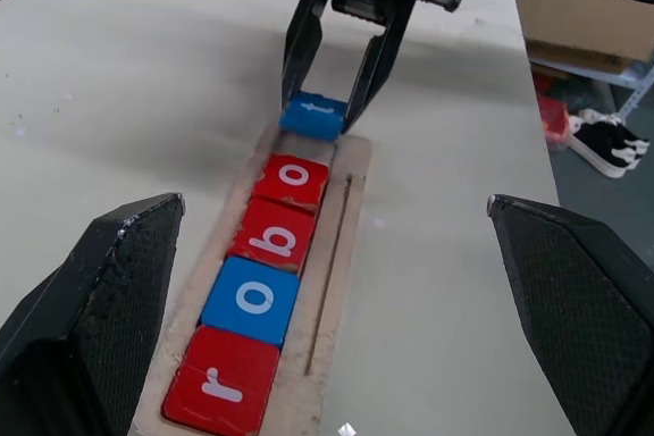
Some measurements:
### Looking at the blue block at pixel 252,300, how wide is it? No need to be exact.
~3 centimeters.

### For this image, determine the depth of the blue block at pixel 252,300. No need to be exact.
~17 centimeters.

